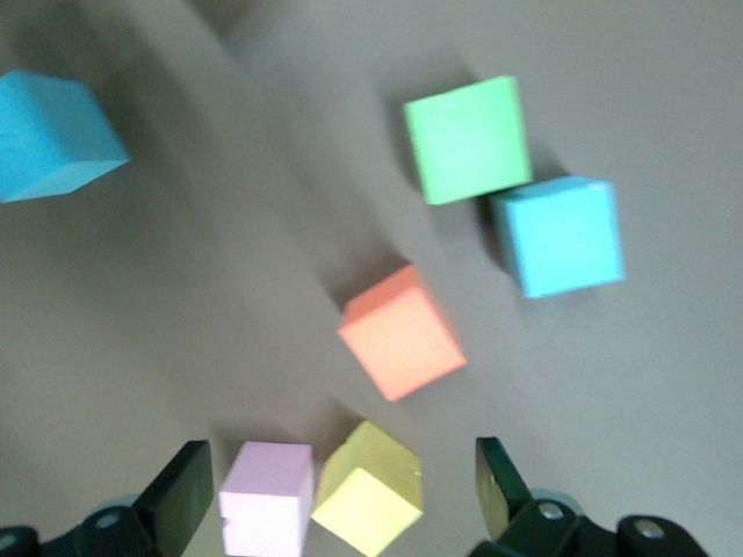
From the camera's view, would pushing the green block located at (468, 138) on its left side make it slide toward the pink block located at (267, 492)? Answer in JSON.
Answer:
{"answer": "no"}
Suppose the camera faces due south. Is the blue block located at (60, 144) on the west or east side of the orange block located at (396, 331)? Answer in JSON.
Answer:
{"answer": "east"}
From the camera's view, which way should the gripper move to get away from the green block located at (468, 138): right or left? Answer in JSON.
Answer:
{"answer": "left"}
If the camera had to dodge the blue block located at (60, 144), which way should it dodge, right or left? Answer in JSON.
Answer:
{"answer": "right"}
